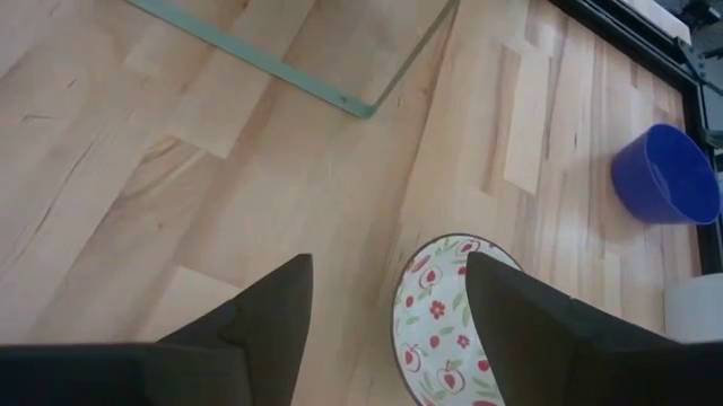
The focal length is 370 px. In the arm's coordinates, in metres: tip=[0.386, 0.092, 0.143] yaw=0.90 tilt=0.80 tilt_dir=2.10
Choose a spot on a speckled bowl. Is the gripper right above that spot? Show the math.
Speckled bowl: at (453, 321)
Where the gripper would land: (290, 313)
Error right in the picture ~ 0.130 m
Error up in the picture ~ -0.001 m
Picture right, in the arm's axes = (cos(yaw), sin(yaw)) = (cos(0.90), sin(0.90)) = (0.622, 0.783)
Picture up, in the arm's axes = (-sin(yaw), cos(yaw)) = (-0.783, 0.622)
Move = error right * picture right + error up * picture up = 0.130 * (0.622, 0.783) + (-0.001) * (-0.783, 0.622) = (0.082, 0.101) m
New position = tip + move = (0.386, 0.092) + (0.082, 0.101) = (0.468, 0.193) m
Length of the move = sqrt(0.082**2 + 0.101**2) = 0.130 m
Lined up (within 0.02 m)? 0.130 >= 0.02, so no
